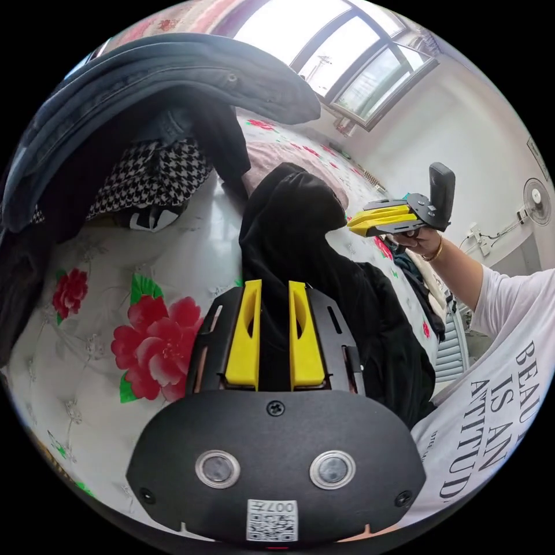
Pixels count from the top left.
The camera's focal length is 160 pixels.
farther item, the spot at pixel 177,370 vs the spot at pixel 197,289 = The spot at pixel 197,289
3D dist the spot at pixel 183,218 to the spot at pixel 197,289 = 6.0 in
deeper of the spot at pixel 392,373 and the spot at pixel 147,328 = The spot at pixel 392,373
